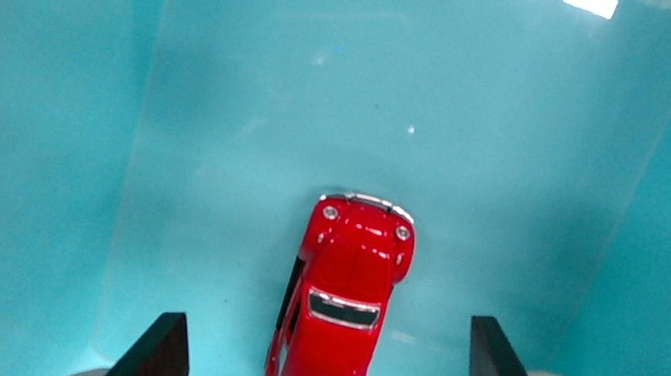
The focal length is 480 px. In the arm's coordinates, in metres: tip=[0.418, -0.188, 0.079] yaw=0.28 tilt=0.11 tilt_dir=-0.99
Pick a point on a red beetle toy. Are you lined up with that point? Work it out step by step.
Red beetle toy: at (341, 300)
Where the gripper would land: (334, 284)
Error right in the picture: about 0.002 m
Error up in the picture: about -0.006 m
Picture right, in the arm's axes = (cos(yaw), sin(yaw)) = (cos(0.28), sin(0.28)) = (0.961, 0.276)
Picture up, in the arm's axes = (-sin(yaw), cos(yaw)) = (-0.276, 0.961)
Move = error right * picture right + error up * picture up = 0.002 * (0.961, 0.276) + (-0.006) * (-0.276, 0.961) = (0.004, -0.005) m
Goal = tip + move = (0.418, -0.188) + (0.004, -0.005) = (0.422, -0.193) m
Distance to move = sqrt(0.004^2 + (-0.005)^2) = 0.006 m
Lined up (within 0.02 m)? 0.006 < 0.02, so yes
